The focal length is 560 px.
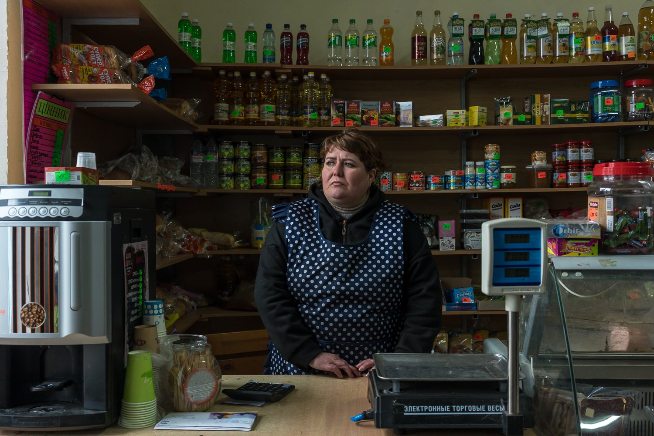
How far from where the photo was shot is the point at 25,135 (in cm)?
212

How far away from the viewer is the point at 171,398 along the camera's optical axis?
1302 mm

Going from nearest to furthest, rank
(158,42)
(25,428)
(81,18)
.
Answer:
1. (25,428)
2. (81,18)
3. (158,42)

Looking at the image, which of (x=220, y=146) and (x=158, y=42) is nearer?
(x=158, y=42)

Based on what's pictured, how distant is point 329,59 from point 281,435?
9.90 feet

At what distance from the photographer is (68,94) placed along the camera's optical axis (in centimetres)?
232

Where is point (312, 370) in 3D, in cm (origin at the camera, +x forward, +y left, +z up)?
(194, 5, -53)

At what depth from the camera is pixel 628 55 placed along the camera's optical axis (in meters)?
3.54

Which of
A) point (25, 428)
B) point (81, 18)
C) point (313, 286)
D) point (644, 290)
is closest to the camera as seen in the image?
point (25, 428)

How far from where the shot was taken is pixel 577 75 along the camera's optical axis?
3877 mm

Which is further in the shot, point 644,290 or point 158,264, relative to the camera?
point 158,264

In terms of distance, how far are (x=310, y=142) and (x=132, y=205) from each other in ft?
8.65

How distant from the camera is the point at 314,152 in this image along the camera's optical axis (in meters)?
3.70

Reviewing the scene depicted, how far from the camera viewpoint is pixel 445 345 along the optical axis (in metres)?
3.65

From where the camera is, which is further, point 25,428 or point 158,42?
point 158,42

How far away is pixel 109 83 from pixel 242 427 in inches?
64.2

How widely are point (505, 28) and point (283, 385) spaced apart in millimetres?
3000

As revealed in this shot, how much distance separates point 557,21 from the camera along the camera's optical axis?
11.8ft

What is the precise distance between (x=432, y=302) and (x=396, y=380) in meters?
0.94

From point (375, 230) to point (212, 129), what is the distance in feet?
6.17

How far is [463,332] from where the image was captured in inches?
148

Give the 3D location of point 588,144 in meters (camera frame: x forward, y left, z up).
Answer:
(3.59, -1.68, 0.47)

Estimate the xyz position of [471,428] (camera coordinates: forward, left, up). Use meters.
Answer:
(1.14, -0.30, -0.43)
